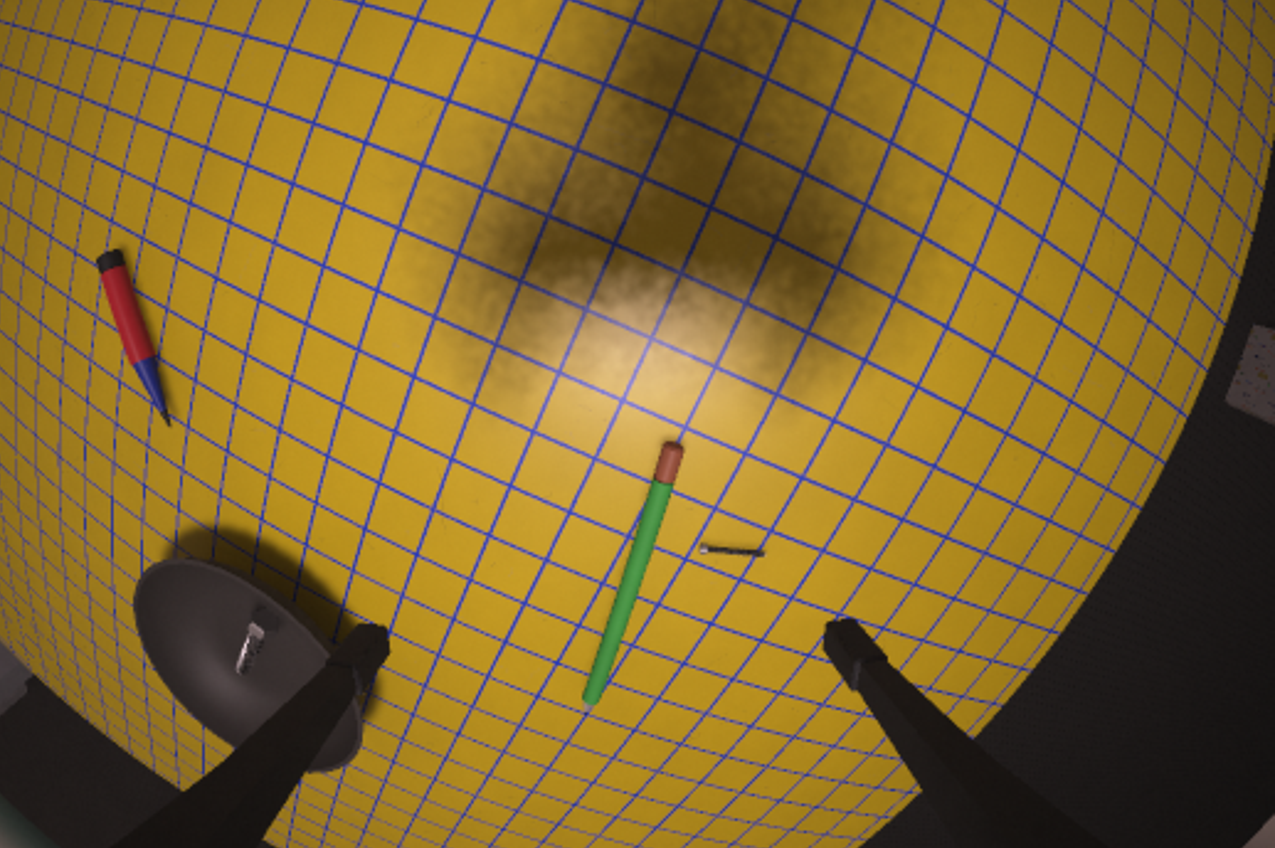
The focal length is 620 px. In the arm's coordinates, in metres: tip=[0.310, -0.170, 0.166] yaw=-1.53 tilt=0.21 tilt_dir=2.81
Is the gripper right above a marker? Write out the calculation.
Marker: at (131, 324)
Spot straight below the gripper: (630, 434)
Error right in the picture: about -0.232 m
Error up in the picture: about 0.049 m
Picture right, in the arm's axes = (cos(yaw), sin(yaw)) = (cos(-1.53), sin(-1.53)) = (0.041, -0.999)
Picture up, in the arm's axes = (-sin(yaw), cos(yaw)) = (0.999, 0.041)
Move = error right * picture right + error up * picture up = -0.232 * (0.041, -0.999) + 0.049 * (0.999, 0.041) = (0.039, 0.234) m
Goal = tip + move = (0.310, -0.170) + (0.039, 0.234) = (0.349, 0.064) m
Distance to move = sqrt(0.039^2 + 0.234^2) = 0.237 m
Lined up (within 0.02 m)? 0.237 >= 0.02, so no
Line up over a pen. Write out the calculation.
Pen: at (635, 570)
Spot straight below the gripper: (630, 434)
Error right in the picture: about 0.003 m
Error up in the picture: about -0.056 m
Picture right, in the arm's axes = (cos(yaw), sin(yaw)) = (cos(-1.53), sin(-1.53)) = (0.041, -0.999)
Picture up, in the arm's axes = (-sin(yaw), cos(yaw)) = (0.999, 0.041)
Move = error right * picture right + error up * picture up = 0.003 * (0.041, -0.999) + (-0.056) * (0.999, 0.041) = (-0.056, -0.005) m
Goal = tip + move = (0.310, -0.170) + (-0.056, -0.005) = (0.254, -0.175) m
Distance to move = sqrt((-0.056)^2 + (-0.005)^2) = 0.056 m
Lined up before moving (within 0.02 m)? 0.056 >= 0.02, so no
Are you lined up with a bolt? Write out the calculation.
Bolt: at (731, 550)
Spot straight below the gripper: (630, 434)
Error right in the picture: about 0.042 m
Error up in the picture: about -0.050 m
Picture right, in the arm's axes = (cos(yaw), sin(yaw)) = (cos(-1.53), sin(-1.53)) = (0.041, -0.999)
Picture up, in the arm's axes = (-sin(yaw), cos(yaw)) = (0.999, 0.041)
Move = error right * picture right + error up * picture up = 0.042 * (0.041, -0.999) + (-0.050) * (0.999, 0.041) = (-0.048, -0.044) m
Goal = tip + move = (0.310, -0.170) + (-0.048, -0.044) = (0.262, -0.214) m
Distance to move = sqrt((-0.048)^2 + (-0.044)^2) = 0.065 m
Lined up (within 0.02 m)? 0.065 >= 0.02, so no
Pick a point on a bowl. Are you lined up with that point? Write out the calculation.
Bowl: at (208, 642)
Spot straight below the gripper: (630, 434)
Error right in the picture: about -0.241 m
Error up in the picture: about -0.140 m
Picture right, in the arm's axes = (cos(yaw), sin(yaw)) = (cos(-1.53), sin(-1.53)) = (0.041, -0.999)
Picture up, in the arm's axes = (-sin(yaw), cos(yaw)) = (0.999, 0.041)
Move = error right * picture right + error up * picture up = -0.241 * (0.041, -0.999) + (-0.140) * (0.999, 0.041) = (-0.150, 0.235) m
Goal = tip + move = (0.310, -0.170) + (-0.150, 0.235) = (0.160, 0.065) m
Distance to move = sqrt((-0.150)^2 + 0.235^2) = 0.279 m
Lined up (within 0.02 m)? 0.279 >= 0.02, so no
